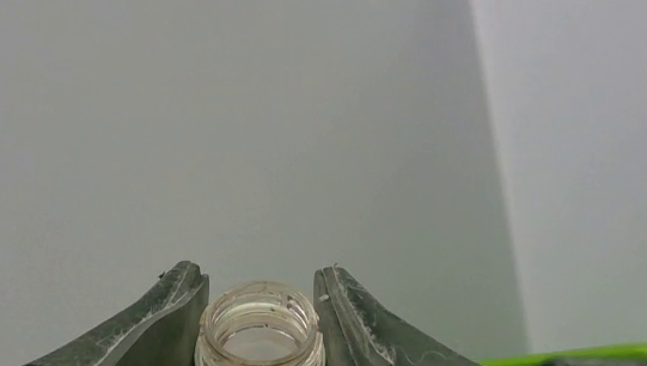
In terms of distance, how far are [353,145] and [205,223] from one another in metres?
0.214

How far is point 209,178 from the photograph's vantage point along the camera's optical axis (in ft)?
1.930

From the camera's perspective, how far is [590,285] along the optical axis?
66.9 cm

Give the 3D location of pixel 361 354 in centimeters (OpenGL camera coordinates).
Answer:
(0.6, -2.8, -8.3)

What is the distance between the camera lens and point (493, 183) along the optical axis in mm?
751

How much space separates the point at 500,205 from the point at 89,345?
732mm

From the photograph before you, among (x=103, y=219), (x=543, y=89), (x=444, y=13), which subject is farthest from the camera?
(x=444, y=13)

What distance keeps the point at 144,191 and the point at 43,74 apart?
0.157 metres

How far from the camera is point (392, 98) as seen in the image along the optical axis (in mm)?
694

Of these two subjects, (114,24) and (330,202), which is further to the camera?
(330,202)

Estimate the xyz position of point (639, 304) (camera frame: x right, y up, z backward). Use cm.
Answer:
(34.7, -13.5, -60.0)

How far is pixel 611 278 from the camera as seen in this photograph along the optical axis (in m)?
0.633

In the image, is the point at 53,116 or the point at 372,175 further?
the point at 372,175

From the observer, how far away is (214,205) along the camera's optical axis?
58.9 cm

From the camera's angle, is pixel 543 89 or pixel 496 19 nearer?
pixel 543 89

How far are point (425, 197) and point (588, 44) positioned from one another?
253 millimetres

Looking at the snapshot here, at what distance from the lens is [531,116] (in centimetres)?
70.6

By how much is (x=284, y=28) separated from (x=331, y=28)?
64mm

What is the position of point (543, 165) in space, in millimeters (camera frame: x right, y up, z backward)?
(282, 22, -703)

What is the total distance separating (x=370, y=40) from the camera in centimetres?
68.4

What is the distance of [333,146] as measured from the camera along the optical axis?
658 millimetres

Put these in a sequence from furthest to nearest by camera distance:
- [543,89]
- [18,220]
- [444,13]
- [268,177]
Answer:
[444,13] > [543,89] > [268,177] > [18,220]

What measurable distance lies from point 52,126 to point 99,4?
14.2 cm
